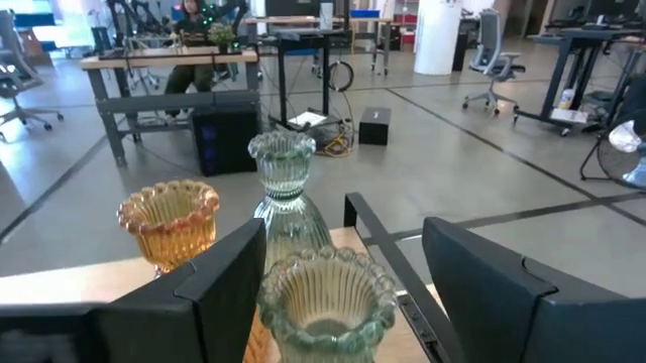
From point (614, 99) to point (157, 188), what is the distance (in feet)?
13.99

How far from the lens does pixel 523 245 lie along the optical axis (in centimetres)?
180.8

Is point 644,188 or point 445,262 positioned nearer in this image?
point 445,262

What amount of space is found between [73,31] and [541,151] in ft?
20.54

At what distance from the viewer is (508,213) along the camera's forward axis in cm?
208.0

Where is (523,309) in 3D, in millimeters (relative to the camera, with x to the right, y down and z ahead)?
(39, 25, 63)

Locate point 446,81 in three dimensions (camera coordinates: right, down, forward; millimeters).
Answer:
(2044, -1602, 5329)

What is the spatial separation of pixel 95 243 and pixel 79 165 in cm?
123.8

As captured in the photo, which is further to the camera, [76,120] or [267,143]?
[76,120]

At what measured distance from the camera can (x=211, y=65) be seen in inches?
100.96

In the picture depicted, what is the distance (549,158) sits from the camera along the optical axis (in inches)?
108.70

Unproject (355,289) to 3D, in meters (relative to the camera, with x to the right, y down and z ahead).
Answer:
(0.011, 0.035, 0.104)

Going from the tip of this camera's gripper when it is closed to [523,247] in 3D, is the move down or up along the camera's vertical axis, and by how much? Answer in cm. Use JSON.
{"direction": "down", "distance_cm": 35.8}

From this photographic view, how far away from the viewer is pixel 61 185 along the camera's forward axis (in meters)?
2.40

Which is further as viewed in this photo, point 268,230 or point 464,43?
point 464,43

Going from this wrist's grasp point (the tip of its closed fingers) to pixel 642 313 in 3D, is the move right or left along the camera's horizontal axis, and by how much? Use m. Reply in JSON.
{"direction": "right", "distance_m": 0.032}

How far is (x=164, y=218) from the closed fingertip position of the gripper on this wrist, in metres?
0.08

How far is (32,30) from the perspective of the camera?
4.62 meters

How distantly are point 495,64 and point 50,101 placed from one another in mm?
5326

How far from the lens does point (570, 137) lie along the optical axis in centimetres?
317.9

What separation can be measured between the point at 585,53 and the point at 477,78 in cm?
212.0

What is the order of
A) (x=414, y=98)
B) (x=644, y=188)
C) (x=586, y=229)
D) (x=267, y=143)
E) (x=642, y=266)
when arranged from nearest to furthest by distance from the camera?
(x=267, y=143) < (x=642, y=266) < (x=586, y=229) < (x=644, y=188) < (x=414, y=98)

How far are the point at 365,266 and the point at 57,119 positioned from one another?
4794 millimetres

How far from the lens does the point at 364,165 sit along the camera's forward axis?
2720 mm

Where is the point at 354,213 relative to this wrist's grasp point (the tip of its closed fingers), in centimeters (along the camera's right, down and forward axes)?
(1.5, 0.8, 14.2)

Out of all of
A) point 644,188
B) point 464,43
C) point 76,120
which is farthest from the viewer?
point 464,43

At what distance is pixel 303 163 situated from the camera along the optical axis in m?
0.19
